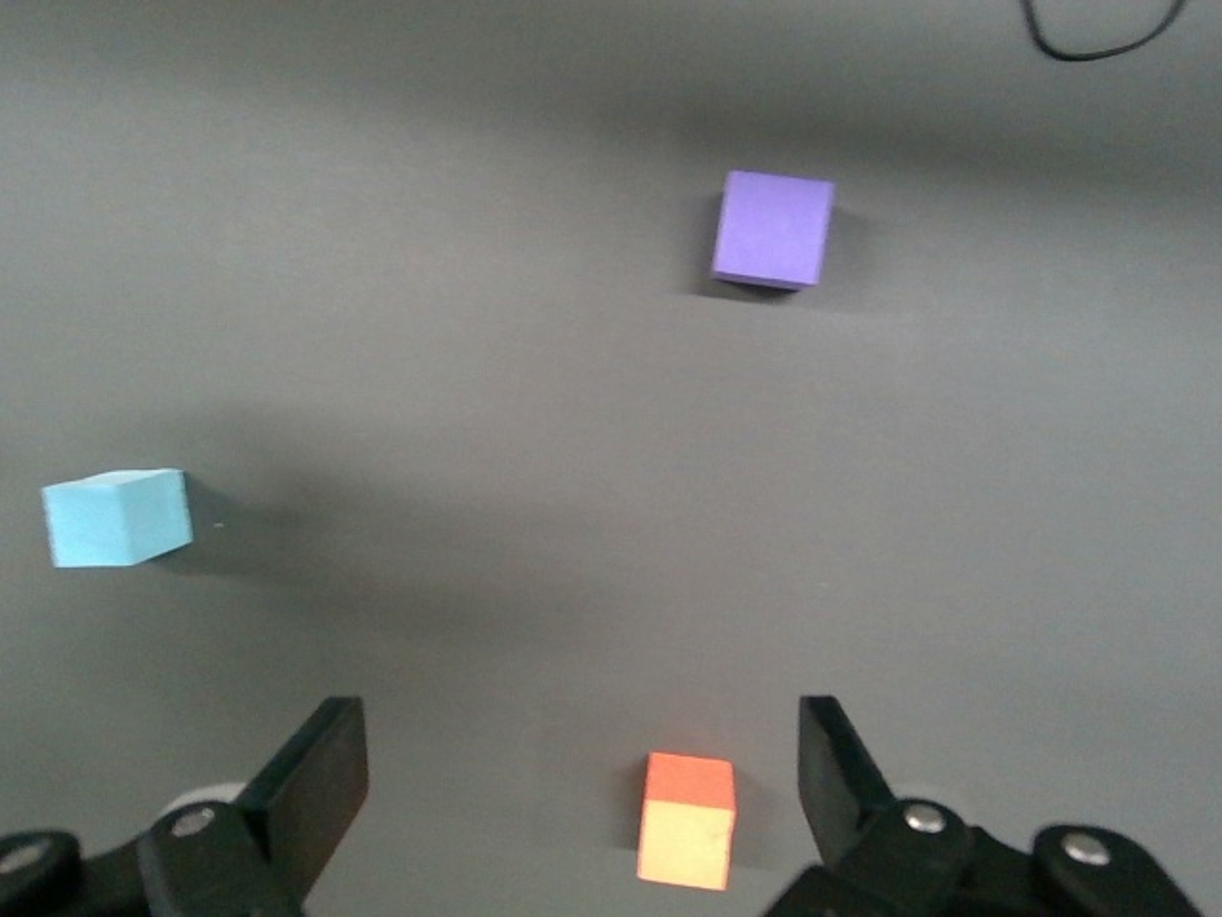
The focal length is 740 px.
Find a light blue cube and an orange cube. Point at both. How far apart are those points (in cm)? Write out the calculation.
Light blue cube: pixel (119, 518), depth ≈ 51.4 cm
Orange cube: pixel (684, 845), depth ≈ 50.9 cm
Offset in the image plane ≈ 45.6 cm
Depth offset = 51.4 − 50.9 = 0.5 cm
Total distance = √(offset in the image plane² + depth offset²) = √(45.6² + 0.5²) = 45.6 cm
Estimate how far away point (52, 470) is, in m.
0.582
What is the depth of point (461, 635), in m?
0.566
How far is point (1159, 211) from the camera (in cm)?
47.1
